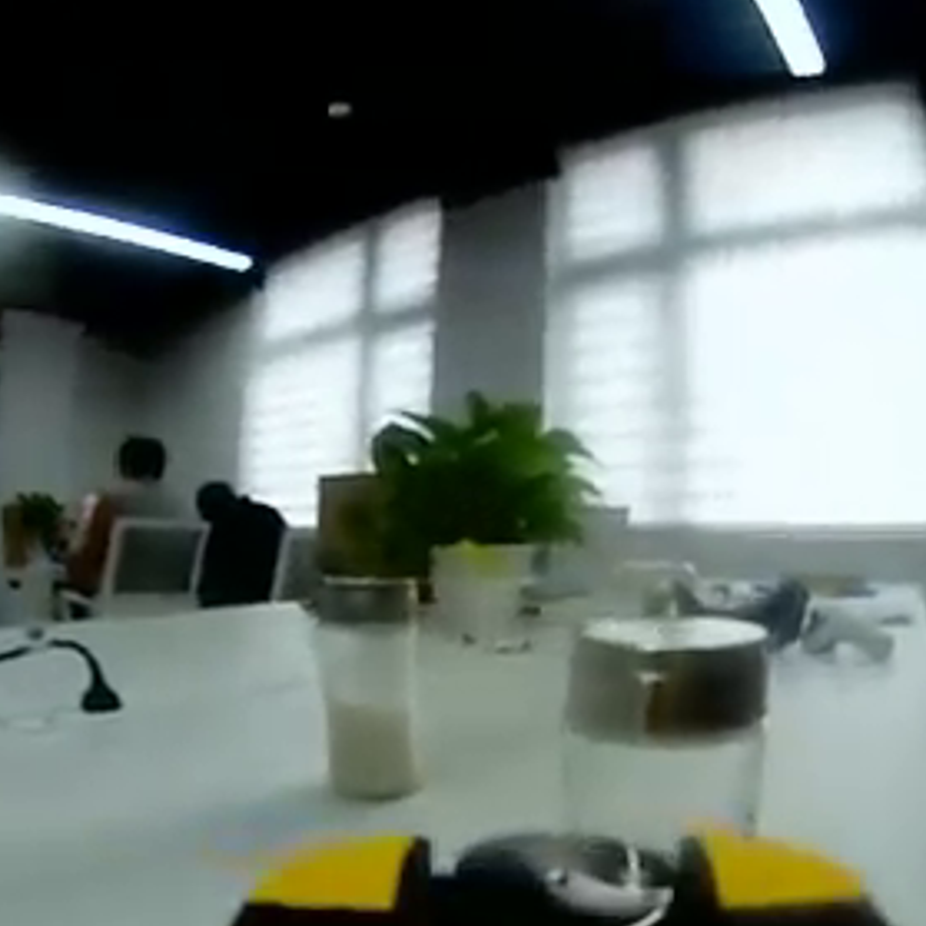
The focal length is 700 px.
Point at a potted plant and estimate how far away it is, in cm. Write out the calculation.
Position in the image: (486, 486)
Edges: (385, 425), (536, 549)
Apparent span = sqrt((536 - 385)^2 + (549 - 425)^2) = 195 px
True span ≈ 32.2 cm
Depth = focal length * true span / apparent span = 700 * 32.2 / 195 = 115.6 cm
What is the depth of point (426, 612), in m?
1.15
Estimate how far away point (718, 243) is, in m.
2.55
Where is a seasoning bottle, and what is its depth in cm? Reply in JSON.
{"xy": [366, 612], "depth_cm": 36.2}
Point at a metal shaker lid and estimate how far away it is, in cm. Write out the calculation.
Position in the image: (668, 678)
Edges: (572, 680), (765, 680)
Apparent span = 765 - 572 = 193 px
True span ≈ 4.9 cm
Depth = focal length * true span / apparent span = 700 * 4.9 / 193 = 17.8 cm
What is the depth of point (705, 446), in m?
2.58
